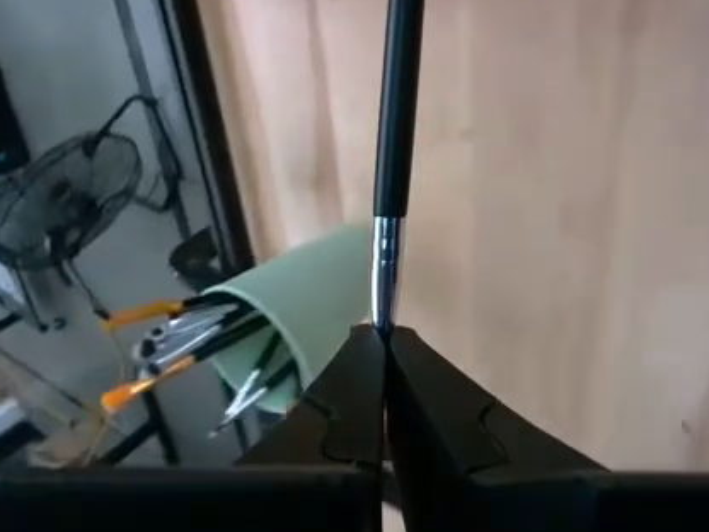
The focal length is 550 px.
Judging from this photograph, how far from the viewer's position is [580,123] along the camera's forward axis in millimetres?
249

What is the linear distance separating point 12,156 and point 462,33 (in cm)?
275.8

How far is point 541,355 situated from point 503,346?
0.022 meters

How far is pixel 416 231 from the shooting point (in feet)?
1.083

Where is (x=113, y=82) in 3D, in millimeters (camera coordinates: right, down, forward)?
(-834, -634, 1868)

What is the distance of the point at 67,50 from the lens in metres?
1.927

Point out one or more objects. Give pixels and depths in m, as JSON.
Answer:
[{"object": "mint-green cup", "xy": [292, 312], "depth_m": 0.277}, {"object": "metal ferrule", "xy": [380, 297], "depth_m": 0.104}, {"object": "dark handle", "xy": [399, 94], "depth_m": 0.095}]

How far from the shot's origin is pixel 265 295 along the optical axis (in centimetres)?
27.8

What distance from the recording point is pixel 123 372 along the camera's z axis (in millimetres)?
3059

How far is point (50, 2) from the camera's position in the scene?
1.853 m

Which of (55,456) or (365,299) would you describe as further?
(55,456)

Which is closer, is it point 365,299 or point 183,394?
point 365,299

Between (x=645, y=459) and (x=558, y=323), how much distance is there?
0.305 feet

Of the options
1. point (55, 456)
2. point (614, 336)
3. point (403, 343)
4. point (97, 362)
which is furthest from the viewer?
point (55, 456)

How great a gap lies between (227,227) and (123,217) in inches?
80.05

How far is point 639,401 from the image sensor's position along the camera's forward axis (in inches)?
11.71

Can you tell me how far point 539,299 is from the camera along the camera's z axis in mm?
304

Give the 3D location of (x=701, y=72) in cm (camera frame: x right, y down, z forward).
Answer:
(13.3, -7.4, 21.5)
